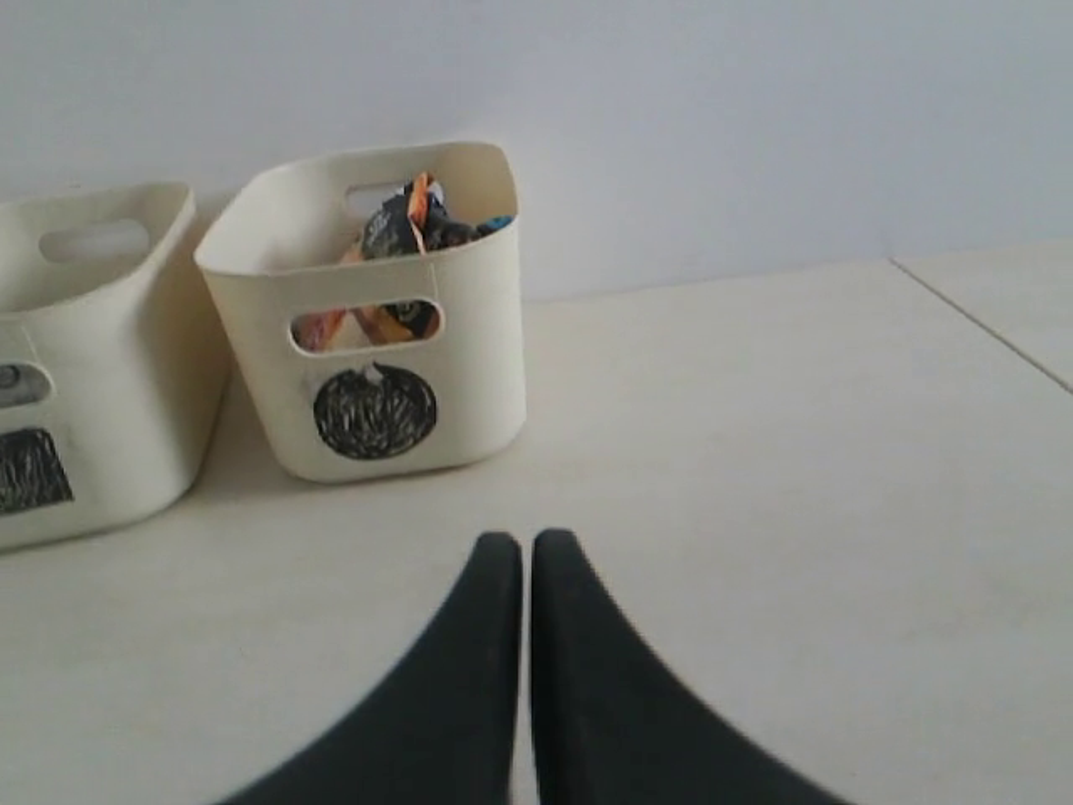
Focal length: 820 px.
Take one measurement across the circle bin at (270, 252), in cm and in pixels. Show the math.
Physical size ≈ 15.6 cm
Edges: (229, 334), (518, 292)
Size in pixels = √((518 - 229)² + (334 - 292)²) = 292 px
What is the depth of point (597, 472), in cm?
46.9
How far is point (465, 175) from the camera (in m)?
0.615
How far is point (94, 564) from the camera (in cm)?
44.6
